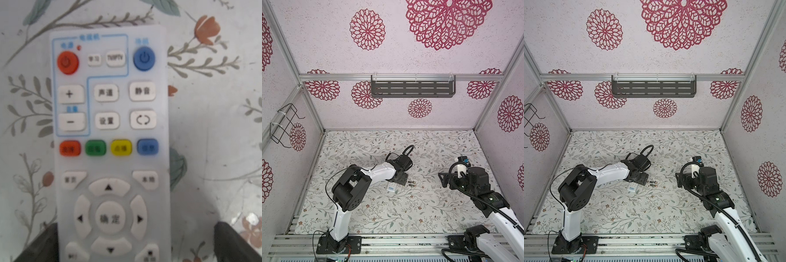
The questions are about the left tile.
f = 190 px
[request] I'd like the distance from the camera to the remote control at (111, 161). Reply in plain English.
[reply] Roughly 3.1 in.
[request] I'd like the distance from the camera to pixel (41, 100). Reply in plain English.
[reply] Roughly 3.9 in.
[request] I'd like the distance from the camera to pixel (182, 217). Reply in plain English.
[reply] Roughly 3.9 in.
